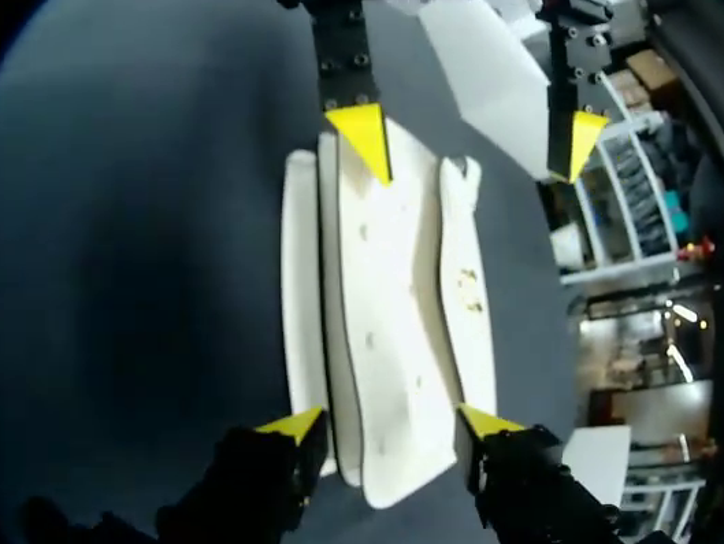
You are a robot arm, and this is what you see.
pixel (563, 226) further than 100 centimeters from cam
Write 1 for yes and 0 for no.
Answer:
1
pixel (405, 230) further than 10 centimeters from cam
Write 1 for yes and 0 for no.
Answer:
1
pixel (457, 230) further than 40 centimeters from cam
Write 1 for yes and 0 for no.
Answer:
0
